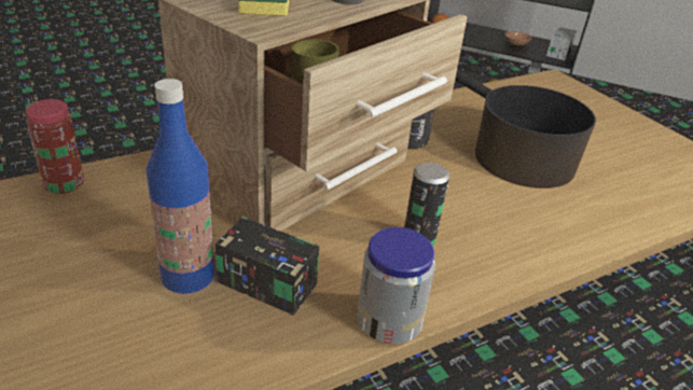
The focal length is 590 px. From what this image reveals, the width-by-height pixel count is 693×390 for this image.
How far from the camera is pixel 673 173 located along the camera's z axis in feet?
3.83

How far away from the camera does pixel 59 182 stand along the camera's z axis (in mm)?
948

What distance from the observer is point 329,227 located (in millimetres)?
952

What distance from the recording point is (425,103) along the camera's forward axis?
0.93m

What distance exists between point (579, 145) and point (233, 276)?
65.2cm

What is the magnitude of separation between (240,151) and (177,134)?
163 millimetres

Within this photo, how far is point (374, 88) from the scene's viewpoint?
0.81 m

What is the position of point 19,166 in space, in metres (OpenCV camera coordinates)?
(-1.169, -0.101, 2.049)

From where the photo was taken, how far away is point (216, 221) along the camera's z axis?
0.94 meters

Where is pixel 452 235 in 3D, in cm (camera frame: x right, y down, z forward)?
(17.1, 6.5, 96.1)

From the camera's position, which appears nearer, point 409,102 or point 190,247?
point 190,247

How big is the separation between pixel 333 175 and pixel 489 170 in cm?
33.6

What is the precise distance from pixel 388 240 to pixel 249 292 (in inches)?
8.50

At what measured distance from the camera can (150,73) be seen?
272.9cm

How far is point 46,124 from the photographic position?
2.912 feet

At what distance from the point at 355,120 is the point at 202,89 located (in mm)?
236

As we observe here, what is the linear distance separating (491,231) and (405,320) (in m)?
0.31

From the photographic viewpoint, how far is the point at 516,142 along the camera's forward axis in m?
1.05

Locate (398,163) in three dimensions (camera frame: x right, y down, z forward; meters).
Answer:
(0.096, -0.060, 1.096)
